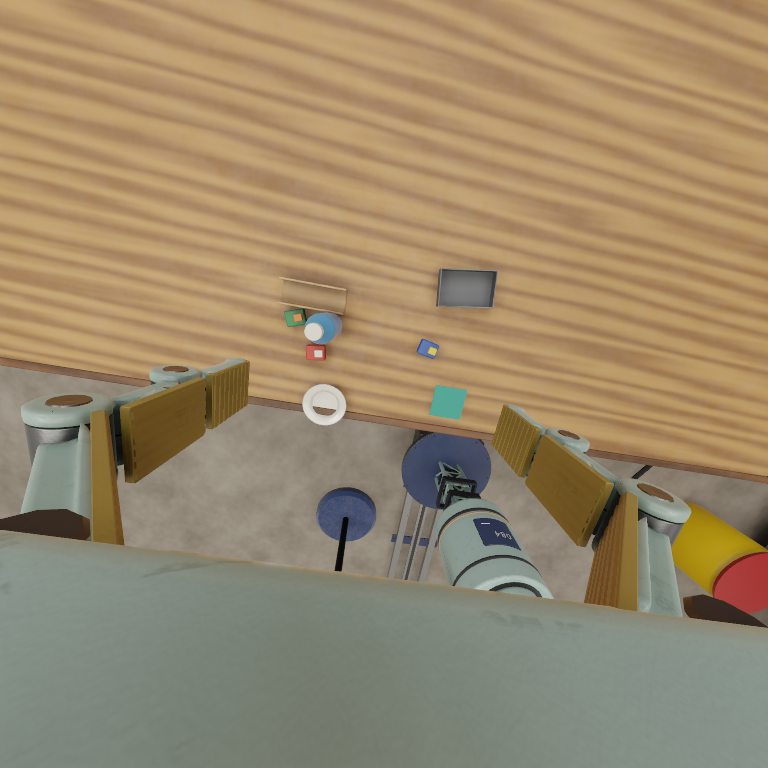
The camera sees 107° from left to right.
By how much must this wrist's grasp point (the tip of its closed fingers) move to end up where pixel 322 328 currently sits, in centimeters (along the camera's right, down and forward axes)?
(-11.6, -12.3, 35.7)

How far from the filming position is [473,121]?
0.627 meters

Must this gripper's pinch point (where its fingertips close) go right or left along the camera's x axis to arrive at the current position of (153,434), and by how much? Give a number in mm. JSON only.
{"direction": "left", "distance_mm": 87}

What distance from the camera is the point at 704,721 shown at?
0.88 inches

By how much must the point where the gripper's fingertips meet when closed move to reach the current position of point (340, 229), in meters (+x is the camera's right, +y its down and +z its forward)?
(-0.099, -0.385, 0.479)

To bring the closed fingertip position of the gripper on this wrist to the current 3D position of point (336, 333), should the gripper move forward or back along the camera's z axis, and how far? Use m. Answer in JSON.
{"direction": "forward", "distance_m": 0.444}

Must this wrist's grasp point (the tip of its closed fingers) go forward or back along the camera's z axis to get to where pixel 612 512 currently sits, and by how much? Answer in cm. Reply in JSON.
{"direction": "back", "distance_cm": 8.5}

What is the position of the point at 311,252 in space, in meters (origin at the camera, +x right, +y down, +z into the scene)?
(-0.177, -0.322, 0.691)

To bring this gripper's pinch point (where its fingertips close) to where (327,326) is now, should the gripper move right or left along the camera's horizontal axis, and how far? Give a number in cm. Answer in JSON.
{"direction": "left", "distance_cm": 11.2}

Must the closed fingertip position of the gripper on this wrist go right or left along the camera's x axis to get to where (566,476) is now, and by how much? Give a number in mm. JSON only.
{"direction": "right", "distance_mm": 90}

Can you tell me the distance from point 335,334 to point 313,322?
0.217 feet

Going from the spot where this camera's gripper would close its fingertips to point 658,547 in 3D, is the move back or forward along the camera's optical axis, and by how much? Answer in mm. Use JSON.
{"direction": "back", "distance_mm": 107}

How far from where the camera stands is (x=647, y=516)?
0.339ft

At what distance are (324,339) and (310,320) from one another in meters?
0.048

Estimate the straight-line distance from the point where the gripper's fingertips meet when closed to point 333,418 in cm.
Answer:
61.3

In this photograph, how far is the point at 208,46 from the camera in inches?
22.96

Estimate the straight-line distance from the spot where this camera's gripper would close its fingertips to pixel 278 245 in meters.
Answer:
0.649

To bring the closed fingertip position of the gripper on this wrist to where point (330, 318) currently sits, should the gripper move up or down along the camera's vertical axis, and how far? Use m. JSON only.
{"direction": "up", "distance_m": 0.155}

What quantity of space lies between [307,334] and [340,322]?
0.174 meters

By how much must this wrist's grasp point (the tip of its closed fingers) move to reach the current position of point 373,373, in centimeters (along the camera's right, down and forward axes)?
(-2.3, -4.3, 57.6)
